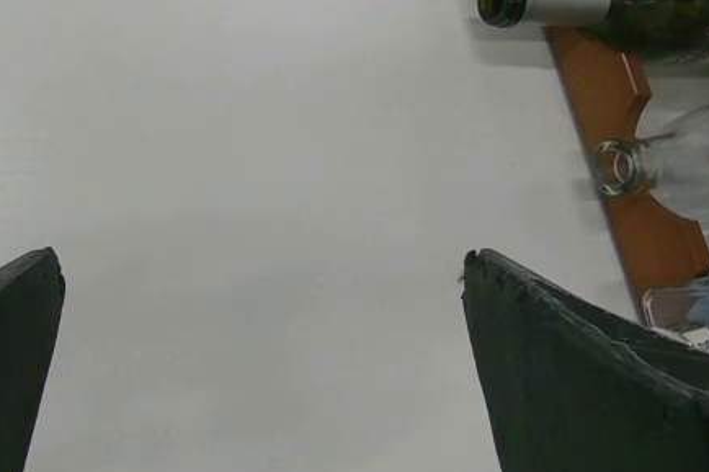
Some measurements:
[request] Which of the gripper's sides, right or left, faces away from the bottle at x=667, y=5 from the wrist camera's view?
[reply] Left.
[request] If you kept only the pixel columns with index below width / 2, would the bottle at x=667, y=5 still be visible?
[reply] No.
